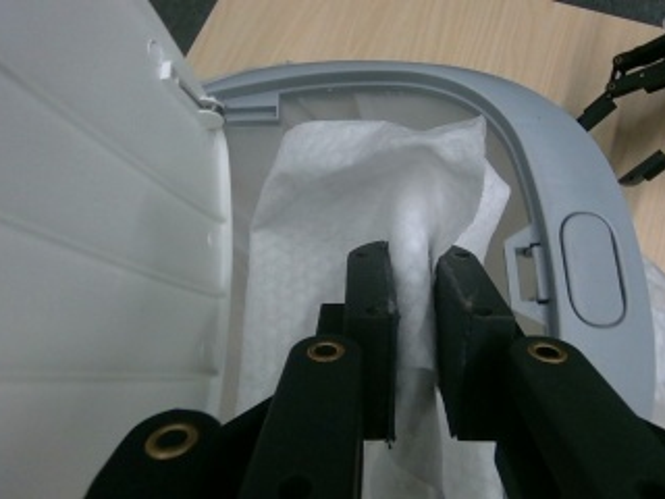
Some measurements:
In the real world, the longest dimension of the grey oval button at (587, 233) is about 4.0 cm.
